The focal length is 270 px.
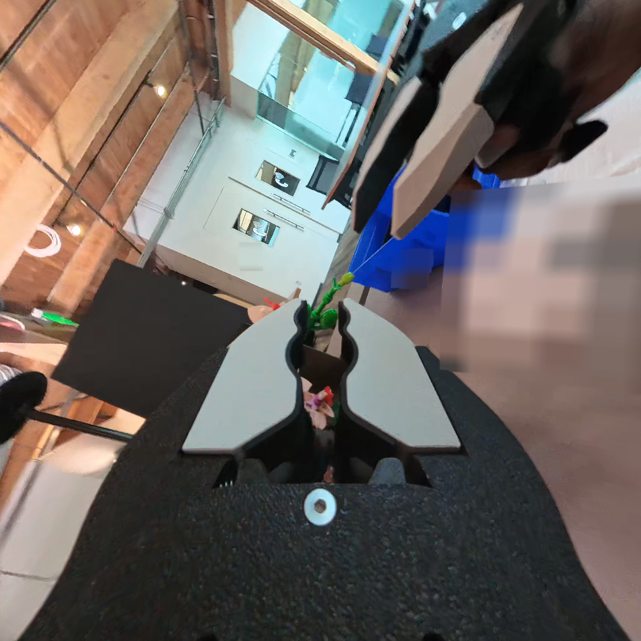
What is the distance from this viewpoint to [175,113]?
4.17m

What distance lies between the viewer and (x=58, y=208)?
3080mm

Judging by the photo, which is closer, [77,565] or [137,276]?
[77,565]

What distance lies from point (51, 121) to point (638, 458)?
4.23 m

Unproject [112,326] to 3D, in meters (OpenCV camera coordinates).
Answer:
(-0.450, 0.012, 0.582)

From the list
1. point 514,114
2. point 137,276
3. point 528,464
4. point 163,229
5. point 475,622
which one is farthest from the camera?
point 163,229

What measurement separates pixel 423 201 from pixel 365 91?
165.46 inches

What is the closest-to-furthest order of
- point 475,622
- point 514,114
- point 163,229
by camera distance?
point 475,622, point 514,114, point 163,229

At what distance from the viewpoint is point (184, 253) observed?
4.61m

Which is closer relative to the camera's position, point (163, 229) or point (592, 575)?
point (592, 575)

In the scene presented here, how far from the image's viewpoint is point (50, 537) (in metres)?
3.74

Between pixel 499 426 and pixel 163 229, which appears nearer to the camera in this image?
pixel 499 426

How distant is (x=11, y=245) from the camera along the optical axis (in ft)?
8.03

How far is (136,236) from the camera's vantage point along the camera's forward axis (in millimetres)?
4533

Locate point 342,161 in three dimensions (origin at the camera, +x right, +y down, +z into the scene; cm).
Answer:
(22.5, -161.2, 272.0)

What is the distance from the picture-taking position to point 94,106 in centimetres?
272.9

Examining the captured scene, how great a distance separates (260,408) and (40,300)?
480.5 cm

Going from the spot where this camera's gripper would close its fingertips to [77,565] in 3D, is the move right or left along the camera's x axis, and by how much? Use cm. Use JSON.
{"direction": "left", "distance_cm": 4.2}

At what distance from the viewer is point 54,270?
11.122 feet

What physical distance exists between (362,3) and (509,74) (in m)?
6.87

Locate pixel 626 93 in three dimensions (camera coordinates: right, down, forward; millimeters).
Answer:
(302, -224, 266)

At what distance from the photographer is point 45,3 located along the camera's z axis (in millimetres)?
2166

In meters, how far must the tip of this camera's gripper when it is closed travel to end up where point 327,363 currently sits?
0.33

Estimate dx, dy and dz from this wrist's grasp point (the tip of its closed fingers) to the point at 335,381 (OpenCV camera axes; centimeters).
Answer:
(2.5, 11.2, 31.3)

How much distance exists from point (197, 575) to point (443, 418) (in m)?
0.06

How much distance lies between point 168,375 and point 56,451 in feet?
17.87

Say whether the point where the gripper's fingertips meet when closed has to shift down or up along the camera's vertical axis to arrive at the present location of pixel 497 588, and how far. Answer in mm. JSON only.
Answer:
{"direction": "down", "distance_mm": 49}
